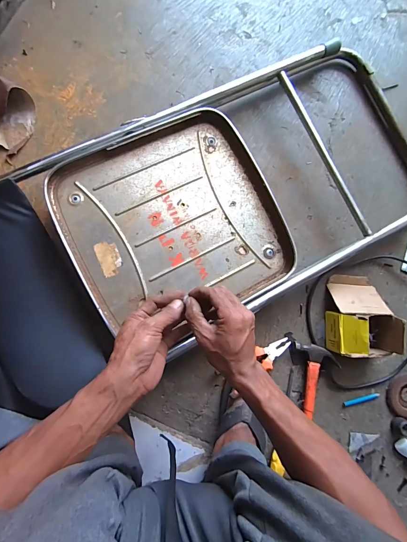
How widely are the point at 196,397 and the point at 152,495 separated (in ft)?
0.624

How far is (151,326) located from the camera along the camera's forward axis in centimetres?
35.5

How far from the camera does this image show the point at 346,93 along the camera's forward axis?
0.641m

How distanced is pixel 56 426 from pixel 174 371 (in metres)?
0.295

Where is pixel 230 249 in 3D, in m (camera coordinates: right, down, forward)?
(0.053, -0.045, 0.550)

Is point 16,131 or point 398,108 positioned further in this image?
point 398,108

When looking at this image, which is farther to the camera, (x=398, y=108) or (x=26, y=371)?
(x=398, y=108)

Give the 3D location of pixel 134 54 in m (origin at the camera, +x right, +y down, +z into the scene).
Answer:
(-0.150, -0.466, 0.574)

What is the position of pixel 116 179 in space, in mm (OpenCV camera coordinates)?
(-164, -174, 512)

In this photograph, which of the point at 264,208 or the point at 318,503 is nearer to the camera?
the point at 318,503

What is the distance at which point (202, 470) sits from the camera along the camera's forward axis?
0.562 meters

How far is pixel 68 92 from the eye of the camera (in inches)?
21.78

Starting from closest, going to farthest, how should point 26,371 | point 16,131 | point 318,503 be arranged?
point 318,503 → point 26,371 → point 16,131

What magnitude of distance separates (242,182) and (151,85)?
0.948ft

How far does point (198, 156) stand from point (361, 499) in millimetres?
557

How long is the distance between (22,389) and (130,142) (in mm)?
482

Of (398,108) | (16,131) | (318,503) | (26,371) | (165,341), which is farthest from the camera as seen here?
(398,108)

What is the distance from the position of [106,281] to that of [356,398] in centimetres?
57.5

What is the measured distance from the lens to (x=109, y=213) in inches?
19.96

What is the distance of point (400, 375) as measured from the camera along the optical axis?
25.14 inches

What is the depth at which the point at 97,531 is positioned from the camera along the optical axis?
0.768ft

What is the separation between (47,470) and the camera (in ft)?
0.962

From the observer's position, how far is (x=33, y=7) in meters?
0.543
